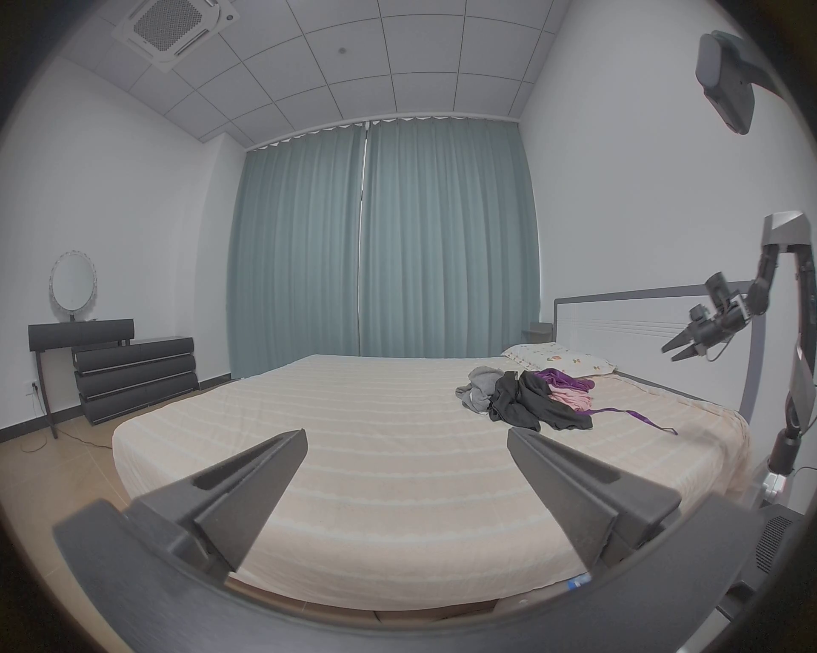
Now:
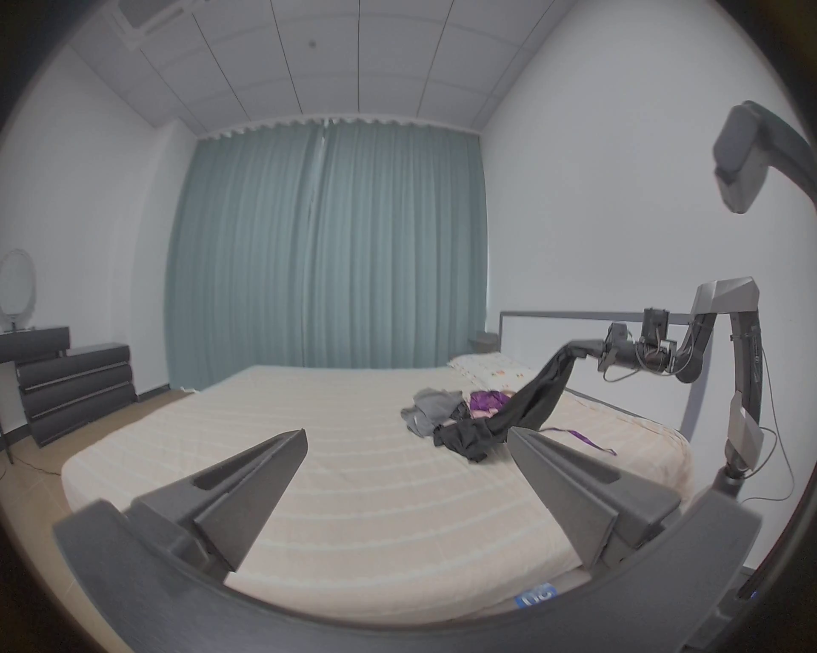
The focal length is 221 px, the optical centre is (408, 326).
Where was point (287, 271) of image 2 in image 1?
[342, 266]
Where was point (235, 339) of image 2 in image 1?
[293, 332]
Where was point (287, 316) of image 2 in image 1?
[343, 309]
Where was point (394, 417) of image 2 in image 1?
[449, 396]
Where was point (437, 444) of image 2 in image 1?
[492, 418]
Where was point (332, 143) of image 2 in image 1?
[375, 144]
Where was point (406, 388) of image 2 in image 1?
[460, 373]
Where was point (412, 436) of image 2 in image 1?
[467, 412]
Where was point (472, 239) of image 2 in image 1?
[521, 227]
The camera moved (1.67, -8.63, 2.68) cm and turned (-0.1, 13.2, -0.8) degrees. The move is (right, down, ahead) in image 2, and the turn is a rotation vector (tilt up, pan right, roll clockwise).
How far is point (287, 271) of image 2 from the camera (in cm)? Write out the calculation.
In image 1: (342, 266)
Lens distortion: too large to triangulate
Depth by eye: about 175.0 cm
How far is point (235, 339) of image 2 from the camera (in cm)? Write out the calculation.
In image 1: (293, 332)
Lens distortion: too large to triangulate
Depth by eye: about 169.9 cm
